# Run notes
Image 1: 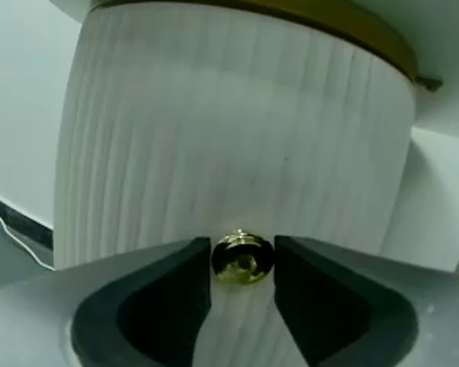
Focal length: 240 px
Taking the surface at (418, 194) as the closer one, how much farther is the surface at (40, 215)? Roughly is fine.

17 cm

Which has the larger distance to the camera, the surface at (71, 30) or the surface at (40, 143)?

the surface at (40, 143)

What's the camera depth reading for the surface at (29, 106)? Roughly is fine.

65 cm

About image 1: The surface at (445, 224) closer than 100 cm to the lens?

yes

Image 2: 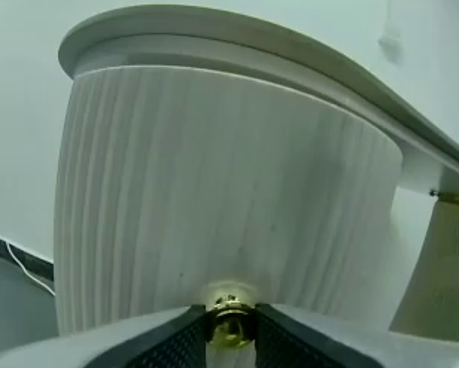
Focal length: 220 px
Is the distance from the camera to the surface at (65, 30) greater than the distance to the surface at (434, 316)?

yes

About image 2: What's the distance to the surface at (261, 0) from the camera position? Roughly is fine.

68 cm

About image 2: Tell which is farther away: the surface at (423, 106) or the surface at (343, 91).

the surface at (423, 106)

